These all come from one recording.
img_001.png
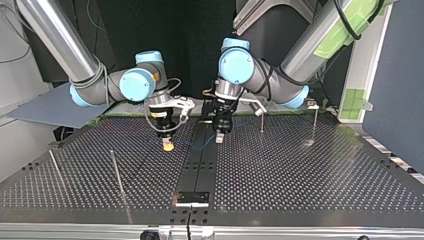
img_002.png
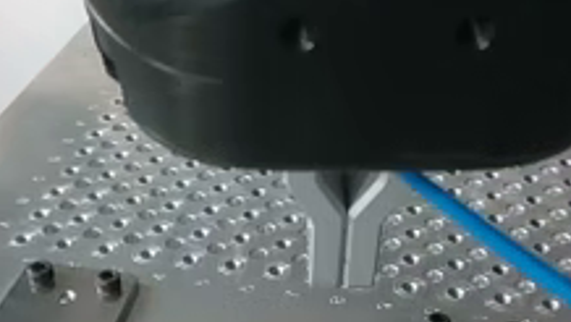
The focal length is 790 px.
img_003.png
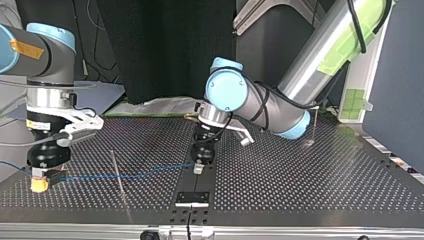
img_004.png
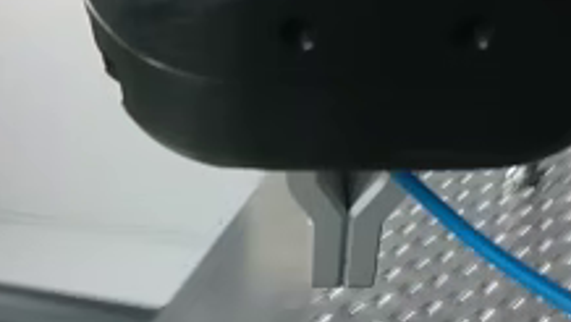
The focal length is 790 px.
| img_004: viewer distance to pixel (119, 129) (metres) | 1.619 |
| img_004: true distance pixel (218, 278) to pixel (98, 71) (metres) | 1.309 |
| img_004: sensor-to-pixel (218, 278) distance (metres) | 0.331 |
